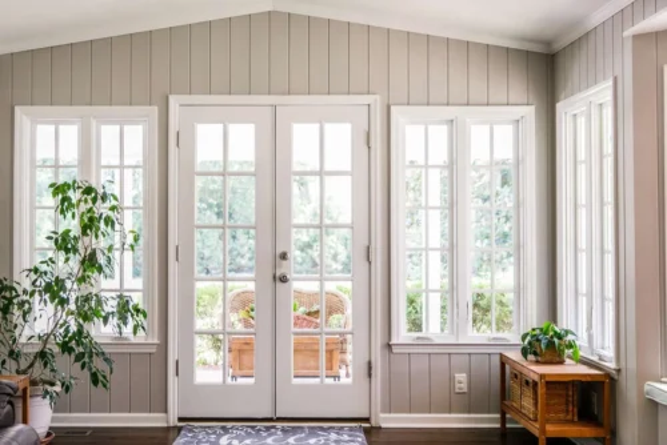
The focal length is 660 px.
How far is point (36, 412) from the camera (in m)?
3.832
